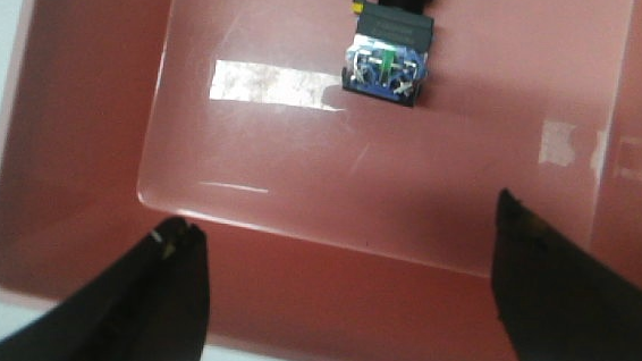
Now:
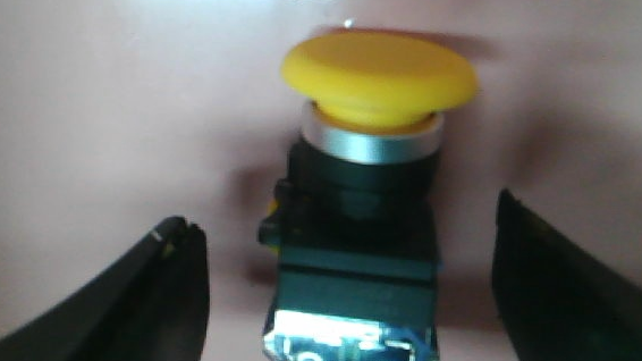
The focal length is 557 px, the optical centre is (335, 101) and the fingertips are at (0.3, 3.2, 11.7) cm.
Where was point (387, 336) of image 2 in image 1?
[405, 58]
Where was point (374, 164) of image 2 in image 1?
out of view
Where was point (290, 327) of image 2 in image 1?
[360, 45]
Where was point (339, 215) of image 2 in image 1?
out of view
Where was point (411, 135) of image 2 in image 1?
out of view
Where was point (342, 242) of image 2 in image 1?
[391, 6]
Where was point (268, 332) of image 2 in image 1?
[348, 49]
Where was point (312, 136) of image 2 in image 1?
out of view
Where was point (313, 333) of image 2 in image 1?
[370, 51]
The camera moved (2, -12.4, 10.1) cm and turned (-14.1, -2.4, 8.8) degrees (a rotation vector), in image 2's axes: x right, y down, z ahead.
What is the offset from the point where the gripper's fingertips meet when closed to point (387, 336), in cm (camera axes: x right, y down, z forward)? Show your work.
In image 1: (405, 58)
Lens distortion: small
Corrected for the turn = (405, 58) rotated by (14.1, 2.4, -8.8) degrees = (414, -99)
Shift in y = -99 - 336 = -435 px
Pixels from centre = -99 - 101 = -200 px
Depth = (focal length * move down - pixels from centre * move ahead) / shift = (557 * (-12.4) - (-200) * 10.1) / (-435) = (-6906.8 - (-2020)) / (-435) = -4886.8 / (-435) = 11.2 cm
Right of the camera = (x - centre x) * depth / focal length = (387 - 335) * 11.2 / 557 = 1.0 cm
Down from the camera = (y - centre y) * depth / focal length = (336 - 101) * 11.2 / 557 = 4.7 cm
Offset = (right, down, depth) - fingertips = (1.0, 4.7, 11.2) - (0.3, 3.2, 11.7) = (0.7, 1.5, -0.5) cm
Would closing now pinch that exact spot? maybe
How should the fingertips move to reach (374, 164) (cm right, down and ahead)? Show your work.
In image 1: out of view, so can't triangulate
Estimated depth ~ 10.2 cm
Right of the camera = (x - centre x) * depth / focal length = (374 - 335) * 10.2 / 557 = 0.7 cm
Down from the camera = (y - centre y) * depth / focal length = (164 - 101) * 10.2 / 557 = 1.2 cm
Offset = (right, down, depth) - fingertips = (0.7, 1.2, 10.2) - (0.3, 3.2, 11.7) = (0.4, -2.0, -1.5) cm
Would closing now pinch that exact spot? no
